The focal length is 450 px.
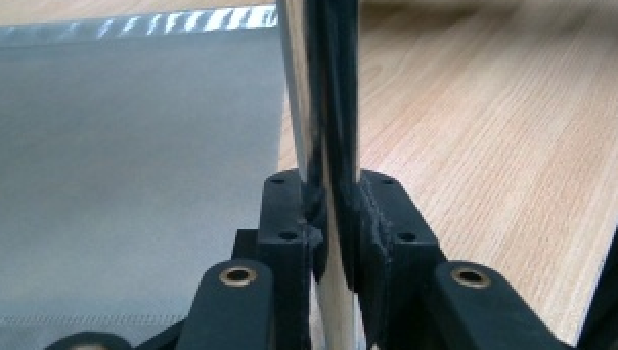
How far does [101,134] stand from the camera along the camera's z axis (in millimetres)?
238

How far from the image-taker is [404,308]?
0.260 ft

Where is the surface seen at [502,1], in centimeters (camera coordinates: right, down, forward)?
(13.7, -12.4, 32.4)

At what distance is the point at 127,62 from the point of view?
294 millimetres

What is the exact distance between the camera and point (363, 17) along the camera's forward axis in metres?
0.320

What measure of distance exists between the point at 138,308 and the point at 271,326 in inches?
4.63

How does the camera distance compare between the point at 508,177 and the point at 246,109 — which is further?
the point at 246,109

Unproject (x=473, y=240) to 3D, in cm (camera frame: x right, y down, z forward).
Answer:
(6.3, 2.5, 17.5)

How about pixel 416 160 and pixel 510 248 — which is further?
pixel 416 160

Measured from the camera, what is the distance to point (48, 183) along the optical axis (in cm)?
21.1

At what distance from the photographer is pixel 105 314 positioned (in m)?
0.158

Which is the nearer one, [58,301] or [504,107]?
[58,301]

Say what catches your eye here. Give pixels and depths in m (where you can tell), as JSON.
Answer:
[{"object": "chrome post", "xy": [326, 121], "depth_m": 0.075}, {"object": "mesh shelf", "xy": [56, 191]}]

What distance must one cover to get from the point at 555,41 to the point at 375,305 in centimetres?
26.2

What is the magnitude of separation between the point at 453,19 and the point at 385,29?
1.86 inches

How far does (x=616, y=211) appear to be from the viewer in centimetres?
18.1

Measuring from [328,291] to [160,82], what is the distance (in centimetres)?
22.0

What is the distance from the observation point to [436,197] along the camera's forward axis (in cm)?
19.2
